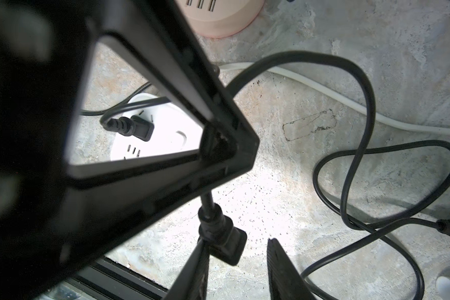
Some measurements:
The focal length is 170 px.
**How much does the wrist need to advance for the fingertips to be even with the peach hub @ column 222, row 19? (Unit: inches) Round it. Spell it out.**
six inches

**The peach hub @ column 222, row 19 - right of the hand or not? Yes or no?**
no

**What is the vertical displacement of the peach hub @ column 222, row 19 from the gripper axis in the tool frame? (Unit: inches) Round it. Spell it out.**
five inches up

